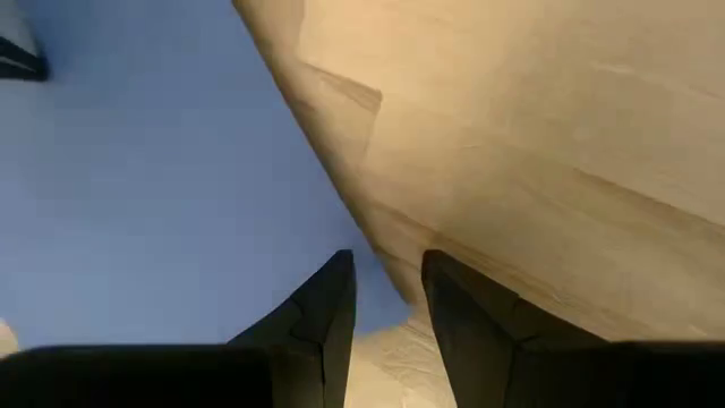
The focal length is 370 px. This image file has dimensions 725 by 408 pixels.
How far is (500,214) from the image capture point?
0.087m

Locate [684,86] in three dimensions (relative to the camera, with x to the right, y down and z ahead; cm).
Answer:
(5.9, -2.2, 6.6)

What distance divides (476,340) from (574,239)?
3.3 centimetres

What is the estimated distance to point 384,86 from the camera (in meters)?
0.091

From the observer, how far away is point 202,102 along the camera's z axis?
12.0 centimetres

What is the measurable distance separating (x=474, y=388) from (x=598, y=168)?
52 millimetres

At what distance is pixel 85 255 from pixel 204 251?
0.088 metres

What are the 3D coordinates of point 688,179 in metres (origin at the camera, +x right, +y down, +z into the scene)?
(0.062, -0.005, 0.070)

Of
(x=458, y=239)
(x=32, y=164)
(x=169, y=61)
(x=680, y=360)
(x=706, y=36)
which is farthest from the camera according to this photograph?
(x=32, y=164)

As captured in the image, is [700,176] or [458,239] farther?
[458,239]

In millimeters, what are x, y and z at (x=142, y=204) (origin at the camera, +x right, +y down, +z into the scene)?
(-90, 0, 150)

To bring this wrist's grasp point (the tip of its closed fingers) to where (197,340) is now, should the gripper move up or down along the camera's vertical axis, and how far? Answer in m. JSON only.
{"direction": "down", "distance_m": 0.040}

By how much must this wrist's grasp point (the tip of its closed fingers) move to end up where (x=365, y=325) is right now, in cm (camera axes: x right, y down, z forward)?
(-0.9, 1.9, 0.7)

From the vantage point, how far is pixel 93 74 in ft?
0.460

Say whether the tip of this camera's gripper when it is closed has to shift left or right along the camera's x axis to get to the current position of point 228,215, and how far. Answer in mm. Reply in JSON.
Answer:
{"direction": "left", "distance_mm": 58}

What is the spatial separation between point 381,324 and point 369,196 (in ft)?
0.134

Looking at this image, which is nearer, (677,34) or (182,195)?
(677,34)

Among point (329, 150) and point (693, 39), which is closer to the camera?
point (693, 39)

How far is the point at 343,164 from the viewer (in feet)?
0.337

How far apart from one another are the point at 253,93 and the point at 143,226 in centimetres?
8.4

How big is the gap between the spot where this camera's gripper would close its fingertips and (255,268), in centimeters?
5.3

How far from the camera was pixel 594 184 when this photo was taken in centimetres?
7.7

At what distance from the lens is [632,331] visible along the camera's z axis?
0.081 metres

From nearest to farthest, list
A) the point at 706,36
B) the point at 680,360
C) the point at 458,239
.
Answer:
the point at 680,360
the point at 706,36
the point at 458,239

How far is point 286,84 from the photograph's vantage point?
0.343 feet

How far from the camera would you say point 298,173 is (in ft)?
0.365
